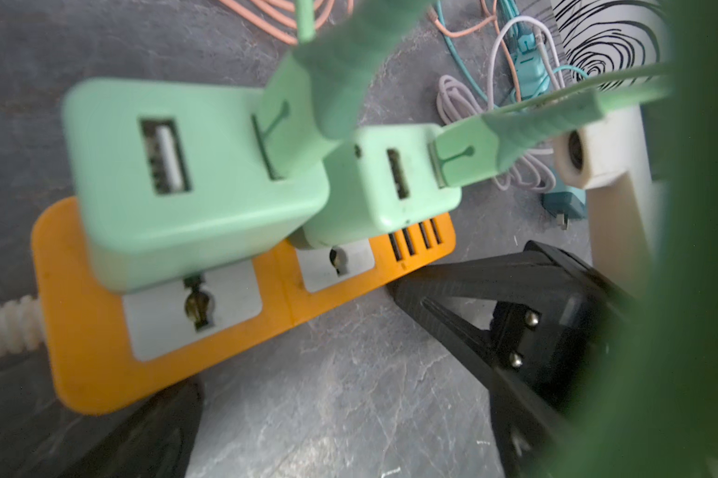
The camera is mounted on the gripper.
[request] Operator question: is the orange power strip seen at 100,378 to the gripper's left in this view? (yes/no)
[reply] yes
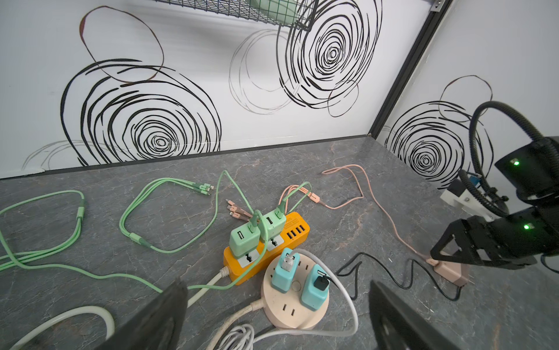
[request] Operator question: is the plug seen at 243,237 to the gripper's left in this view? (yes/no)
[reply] yes
